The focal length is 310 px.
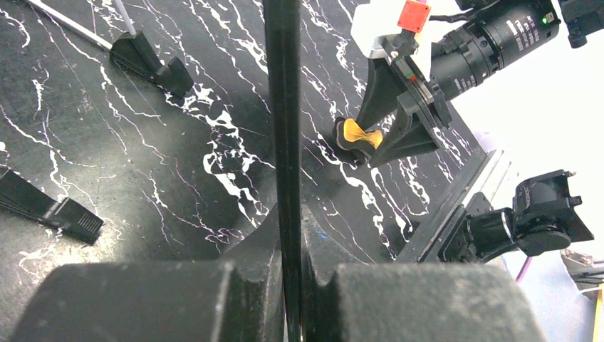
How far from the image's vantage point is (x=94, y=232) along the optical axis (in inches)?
8.22

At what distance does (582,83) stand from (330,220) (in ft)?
1.788

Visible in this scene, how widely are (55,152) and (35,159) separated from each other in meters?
0.013

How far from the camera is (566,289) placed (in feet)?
1.923

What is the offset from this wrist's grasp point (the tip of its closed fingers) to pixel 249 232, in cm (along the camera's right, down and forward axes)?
(-4.1, 3.7, 13.6)

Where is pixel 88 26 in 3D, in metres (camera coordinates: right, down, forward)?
(-0.189, -0.134, 0.276)

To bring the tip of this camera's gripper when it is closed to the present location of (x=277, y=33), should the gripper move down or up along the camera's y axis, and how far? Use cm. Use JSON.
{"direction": "up", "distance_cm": 4.1}

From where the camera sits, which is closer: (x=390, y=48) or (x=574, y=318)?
(x=390, y=48)

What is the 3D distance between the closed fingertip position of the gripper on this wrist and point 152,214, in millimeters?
150

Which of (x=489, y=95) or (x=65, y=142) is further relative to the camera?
(x=489, y=95)

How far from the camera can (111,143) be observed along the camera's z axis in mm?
250

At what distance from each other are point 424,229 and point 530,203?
13.5cm

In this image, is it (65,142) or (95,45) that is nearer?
(65,142)

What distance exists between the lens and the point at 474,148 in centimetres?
61.0

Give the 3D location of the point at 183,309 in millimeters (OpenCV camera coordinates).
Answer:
(-11, 13, 30)

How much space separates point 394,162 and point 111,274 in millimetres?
447

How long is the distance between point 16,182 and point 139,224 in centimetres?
7.9

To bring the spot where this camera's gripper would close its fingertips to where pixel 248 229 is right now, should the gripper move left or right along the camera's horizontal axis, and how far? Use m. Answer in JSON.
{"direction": "left", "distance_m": 0.042}

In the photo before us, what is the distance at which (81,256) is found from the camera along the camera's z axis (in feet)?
0.694

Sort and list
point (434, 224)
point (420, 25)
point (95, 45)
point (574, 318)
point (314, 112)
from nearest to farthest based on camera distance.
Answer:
point (420, 25), point (95, 45), point (314, 112), point (434, 224), point (574, 318)

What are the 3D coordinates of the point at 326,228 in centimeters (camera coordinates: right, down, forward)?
(3.3, 5.9, 33.6)

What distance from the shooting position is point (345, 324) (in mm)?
31

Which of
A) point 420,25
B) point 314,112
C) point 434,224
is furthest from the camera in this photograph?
point 434,224

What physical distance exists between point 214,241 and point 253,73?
8.04 inches

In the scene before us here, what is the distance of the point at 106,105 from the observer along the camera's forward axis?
0.259 metres

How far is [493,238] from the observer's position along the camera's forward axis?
43.2 centimetres

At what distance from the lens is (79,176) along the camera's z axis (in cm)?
22.9
